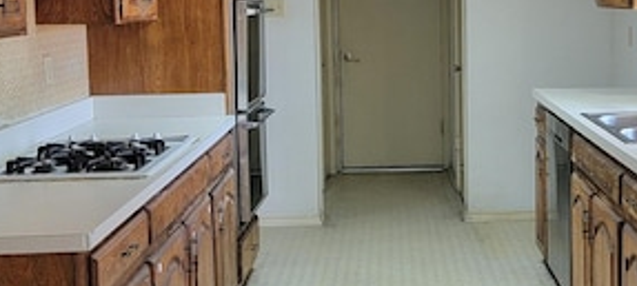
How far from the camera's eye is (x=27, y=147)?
11.2 feet

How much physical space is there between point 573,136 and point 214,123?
1.47 meters

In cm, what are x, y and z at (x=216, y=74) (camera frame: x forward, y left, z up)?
(423, 45, 31)

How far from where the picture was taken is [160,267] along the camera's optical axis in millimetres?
2801

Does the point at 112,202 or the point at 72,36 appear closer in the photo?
the point at 112,202

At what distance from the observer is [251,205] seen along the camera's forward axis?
4.63m

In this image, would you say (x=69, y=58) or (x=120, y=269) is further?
(x=69, y=58)

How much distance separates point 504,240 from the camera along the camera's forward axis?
204 inches

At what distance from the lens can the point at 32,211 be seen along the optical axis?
2399 millimetres

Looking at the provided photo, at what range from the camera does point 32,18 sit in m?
3.56

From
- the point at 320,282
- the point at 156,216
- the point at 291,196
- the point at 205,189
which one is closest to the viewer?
the point at 156,216

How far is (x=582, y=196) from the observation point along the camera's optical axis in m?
3.49

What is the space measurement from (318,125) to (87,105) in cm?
173

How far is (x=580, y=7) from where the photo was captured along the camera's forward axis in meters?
5.36

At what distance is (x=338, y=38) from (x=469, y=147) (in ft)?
5.93

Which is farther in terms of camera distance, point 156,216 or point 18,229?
point 156,216

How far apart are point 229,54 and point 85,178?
156 cm

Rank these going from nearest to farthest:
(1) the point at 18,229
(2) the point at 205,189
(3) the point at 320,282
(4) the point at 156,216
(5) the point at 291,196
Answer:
(1) the point at 18,229
(4) the point at 156,216
(2) the point at 205,189
(3) the point at 320,282
(5) the point at 291,196

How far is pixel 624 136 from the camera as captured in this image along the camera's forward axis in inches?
128

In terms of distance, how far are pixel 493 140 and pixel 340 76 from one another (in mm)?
1806

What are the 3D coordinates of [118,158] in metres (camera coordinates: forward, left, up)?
(3.04, 0.62, -0.05)

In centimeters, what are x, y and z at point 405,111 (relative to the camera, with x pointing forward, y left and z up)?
(708, -66, 24)

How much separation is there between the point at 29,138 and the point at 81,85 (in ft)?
2.37
